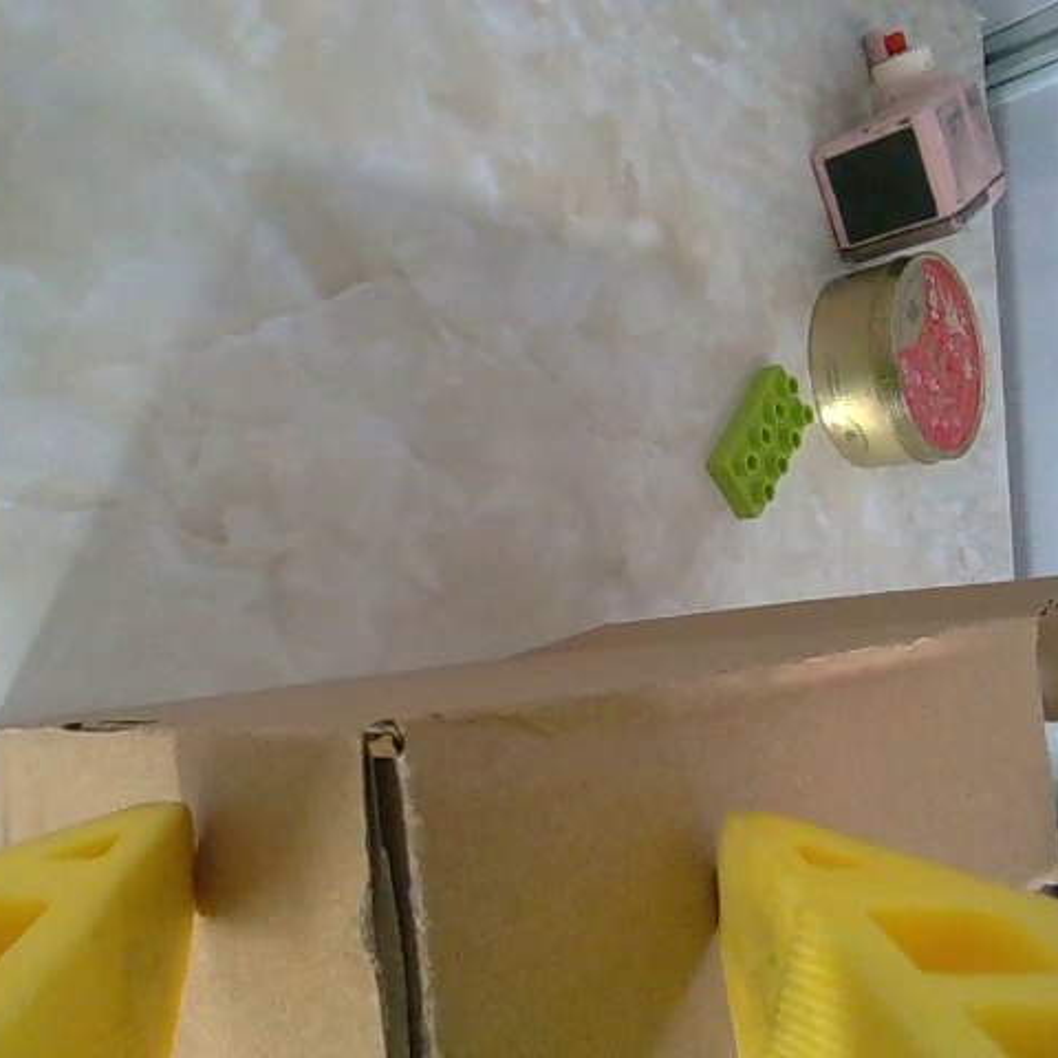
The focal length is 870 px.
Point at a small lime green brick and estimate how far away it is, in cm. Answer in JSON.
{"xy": [759, 441], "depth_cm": 34.9}
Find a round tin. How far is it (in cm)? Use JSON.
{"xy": [895, 340], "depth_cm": 37.5}
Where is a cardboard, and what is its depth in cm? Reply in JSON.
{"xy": [455, 860], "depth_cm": 7.4}
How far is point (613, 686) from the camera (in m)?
0.090
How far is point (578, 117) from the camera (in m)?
0.311
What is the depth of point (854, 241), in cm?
41.4
